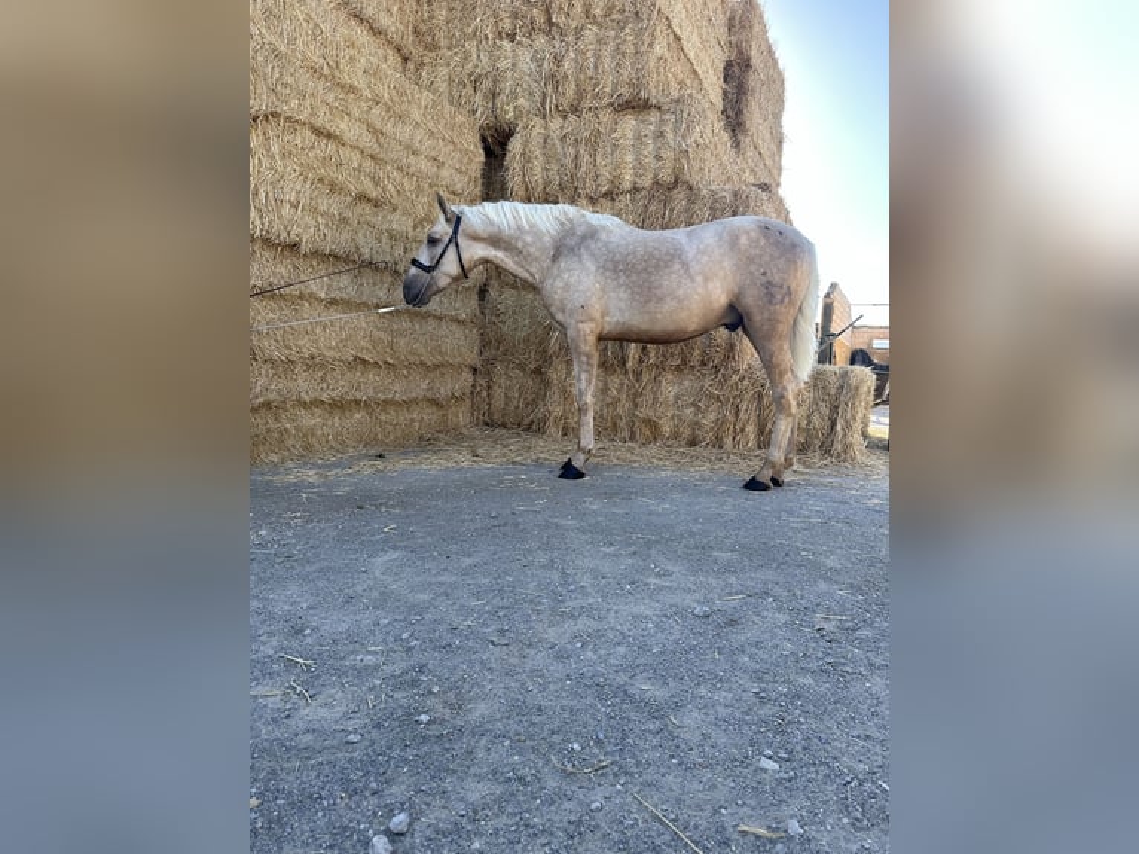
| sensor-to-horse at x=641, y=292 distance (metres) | 4.09 |
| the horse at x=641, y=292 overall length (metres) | 2.33 |
